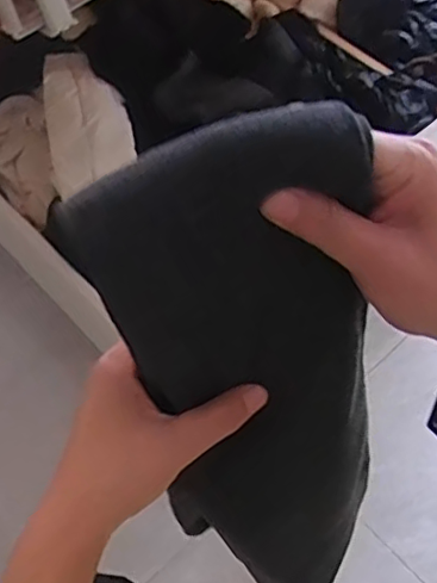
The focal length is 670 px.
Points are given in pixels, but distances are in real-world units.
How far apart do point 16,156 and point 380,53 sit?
91.8 cm

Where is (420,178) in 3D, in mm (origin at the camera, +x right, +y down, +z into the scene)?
(82, -46, 272)

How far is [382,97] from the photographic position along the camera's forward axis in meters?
1.55

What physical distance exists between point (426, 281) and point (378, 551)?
1.27m

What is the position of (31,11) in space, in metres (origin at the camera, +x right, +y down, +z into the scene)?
(-0.188, -0.282, 0.706)

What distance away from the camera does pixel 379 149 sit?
0.26m

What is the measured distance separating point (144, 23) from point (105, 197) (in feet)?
4.71

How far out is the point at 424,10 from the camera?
170.7 centimetres

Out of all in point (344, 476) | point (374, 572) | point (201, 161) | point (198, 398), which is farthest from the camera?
point (374, 572)

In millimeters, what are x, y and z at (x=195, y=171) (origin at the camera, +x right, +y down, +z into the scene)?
(-8, -44, 251)

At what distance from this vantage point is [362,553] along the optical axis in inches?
55.32

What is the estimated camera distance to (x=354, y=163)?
26.1 cm

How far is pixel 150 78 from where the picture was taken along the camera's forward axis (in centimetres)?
160.5

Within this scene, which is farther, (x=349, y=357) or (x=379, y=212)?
(x=349, y=357)

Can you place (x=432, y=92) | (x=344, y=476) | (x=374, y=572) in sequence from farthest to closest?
(x=432, y=92) → (x=374, y=572) → (x=344, y=476)

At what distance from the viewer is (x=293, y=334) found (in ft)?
1.08

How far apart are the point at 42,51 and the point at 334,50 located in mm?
719

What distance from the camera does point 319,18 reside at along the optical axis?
68.48 inches

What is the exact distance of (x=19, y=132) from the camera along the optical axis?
1.57 meters

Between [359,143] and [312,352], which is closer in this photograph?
[359,143]

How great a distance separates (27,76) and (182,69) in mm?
399

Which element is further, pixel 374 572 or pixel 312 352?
pixel 374 572

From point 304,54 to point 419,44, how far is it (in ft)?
0.96
